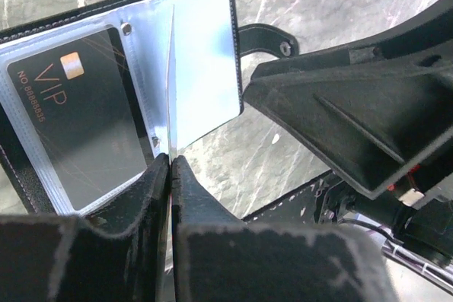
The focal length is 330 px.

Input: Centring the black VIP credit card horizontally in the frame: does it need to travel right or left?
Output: right
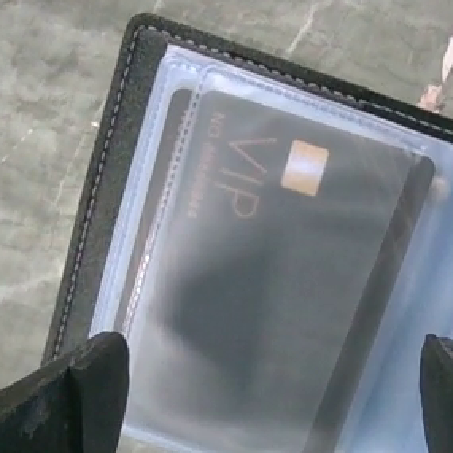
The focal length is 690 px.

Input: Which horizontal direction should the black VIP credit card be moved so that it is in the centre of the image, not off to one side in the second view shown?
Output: left
